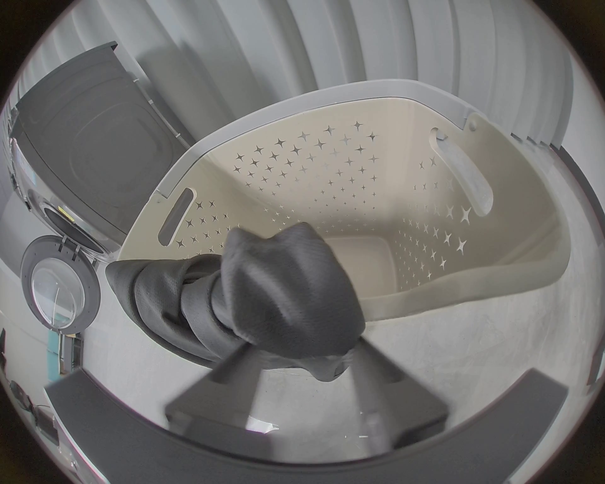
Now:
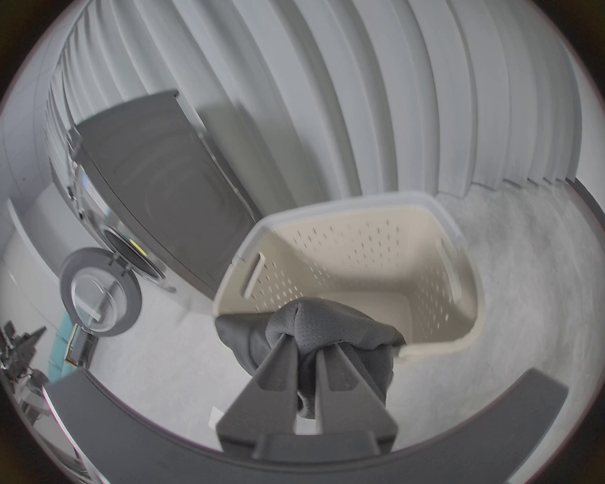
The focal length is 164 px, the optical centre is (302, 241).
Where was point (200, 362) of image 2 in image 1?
hidden
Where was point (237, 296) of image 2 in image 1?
[154, 241]
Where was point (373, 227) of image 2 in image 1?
[338, 134]
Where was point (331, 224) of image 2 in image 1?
[279, 136]
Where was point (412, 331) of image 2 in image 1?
[397, 281]
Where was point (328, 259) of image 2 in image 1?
[284, 193]
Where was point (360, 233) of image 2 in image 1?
[320, 145]
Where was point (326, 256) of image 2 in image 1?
[281, 187]
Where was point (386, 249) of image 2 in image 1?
[358, 170]
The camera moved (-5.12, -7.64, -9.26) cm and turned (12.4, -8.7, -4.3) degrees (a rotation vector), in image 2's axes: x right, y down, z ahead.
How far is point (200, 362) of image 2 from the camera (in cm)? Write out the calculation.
Match in image 1: hidden, so can't triangulate
Estimated depth ≈ 54.6 cm
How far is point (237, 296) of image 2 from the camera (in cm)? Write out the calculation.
Match in image 1: (154, 241)
Lens distortion: too large to triangulate
Estimated depth ≈ 30.3 cm
